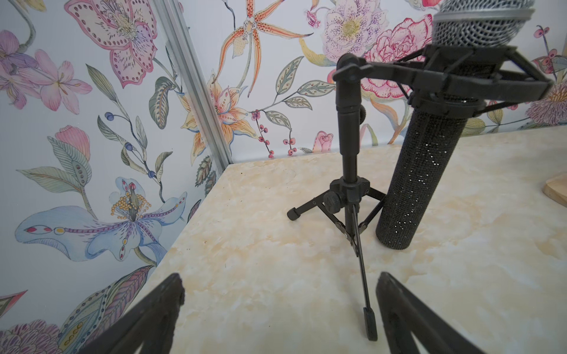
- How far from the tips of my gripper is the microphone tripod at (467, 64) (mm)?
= 173
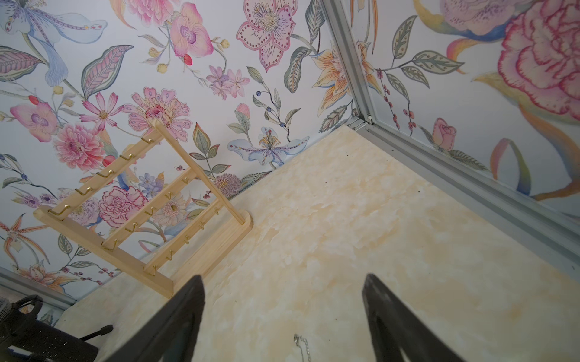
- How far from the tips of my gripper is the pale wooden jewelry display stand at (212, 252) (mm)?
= 431
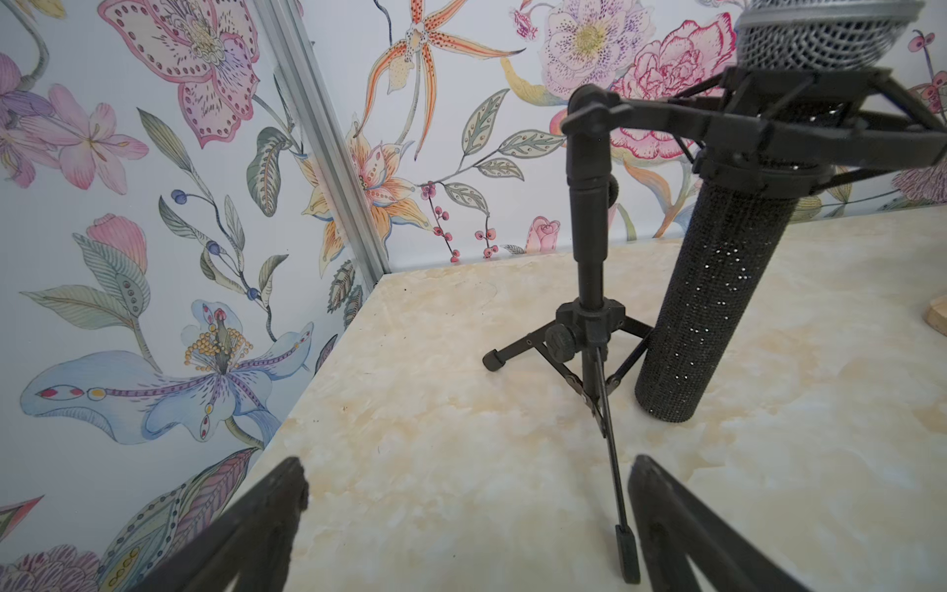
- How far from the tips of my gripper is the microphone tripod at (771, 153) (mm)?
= 142
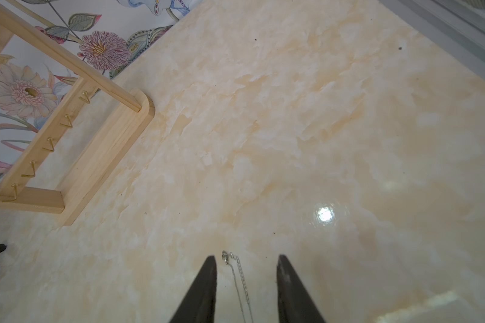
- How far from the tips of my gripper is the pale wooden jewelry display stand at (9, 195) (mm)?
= 386
